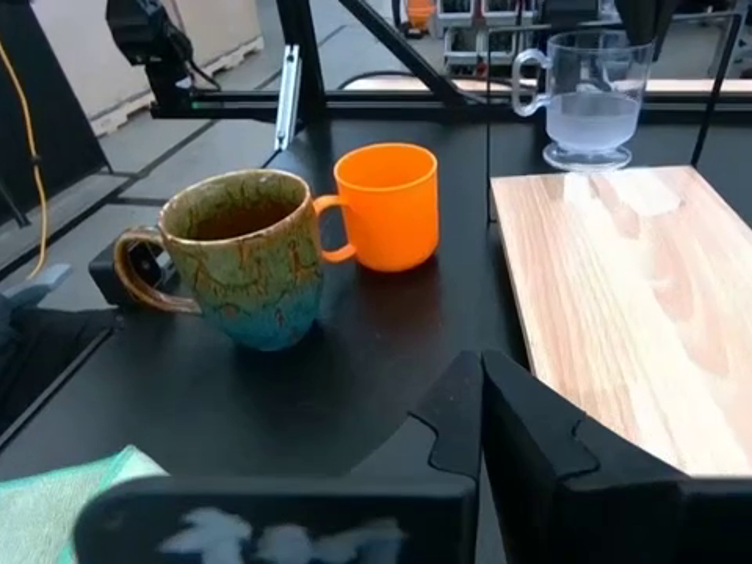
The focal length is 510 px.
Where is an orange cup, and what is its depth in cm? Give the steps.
Location: (386, 173)
Edge pixels: (376, 144), (376, 270)
Size in the image = 270 - 144 = 126 px
Actual size: about 11.2 cm
Distance from the camera = focal length * actual size / size in the image = 510 * 11.2 / 126 = 45.3 cm
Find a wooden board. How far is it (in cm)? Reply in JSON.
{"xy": [685, 339], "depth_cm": 31.8}
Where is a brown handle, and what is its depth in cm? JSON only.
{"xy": [173, 304], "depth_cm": 38.2}
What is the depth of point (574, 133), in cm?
35.4
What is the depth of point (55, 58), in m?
2.304
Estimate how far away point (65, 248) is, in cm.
203.9
